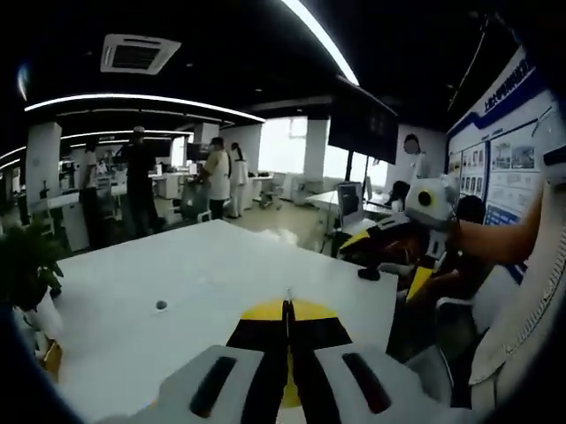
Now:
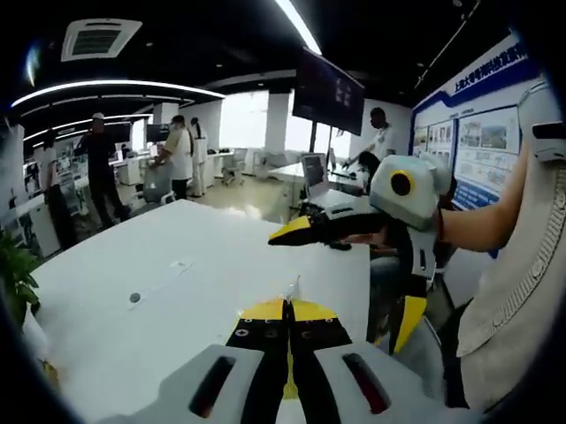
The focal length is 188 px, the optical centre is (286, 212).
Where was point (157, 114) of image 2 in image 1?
[198, 133]
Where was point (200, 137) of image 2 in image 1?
[241, 159]
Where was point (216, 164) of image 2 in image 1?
[254, 187]
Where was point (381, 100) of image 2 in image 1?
[415, 125]
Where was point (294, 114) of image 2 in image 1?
[329, 143]
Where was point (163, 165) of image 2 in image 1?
[201, 184]
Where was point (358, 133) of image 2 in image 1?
[393, 162]
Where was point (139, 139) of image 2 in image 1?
[179, 155]
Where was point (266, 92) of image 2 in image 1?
[305, 118]
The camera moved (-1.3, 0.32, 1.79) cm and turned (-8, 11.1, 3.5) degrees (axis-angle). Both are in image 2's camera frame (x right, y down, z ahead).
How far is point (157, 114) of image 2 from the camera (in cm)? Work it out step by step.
Match in image 1: (198, 133)
Lens distortion: too large to triangulate
Depth by eye: about 467.3 cm
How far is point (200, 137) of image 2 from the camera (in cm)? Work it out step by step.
Match in image 1: (241, 159)
Lens distortion: too large to triangulate
Depth by eye: about 321.2 cm
